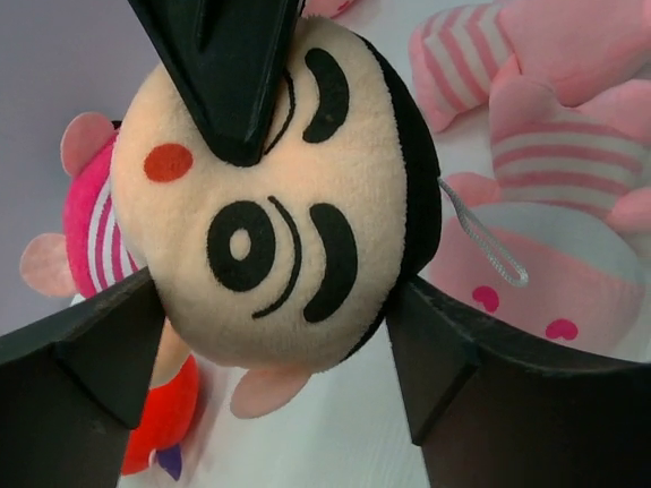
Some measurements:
At what distance from the camera does the striped doll at 86,256 appear? Use cm. Number only. 17.7
What's the horizontal offset of the round red plush at 169,409 from the tool tip in this view? Use cm. left by 10.2
How far off are the gripper fingertips from the pink plush at 576,32? Use cm. Number only. 27.4
how far ahead of the gripper tips is the round red plush at 169,409 along its axis
Use cm. Number only. 3.5
How far apart sideways are the gripper tips and the striped doll at 86,256, and in what direction? Use cm. left by 7.6
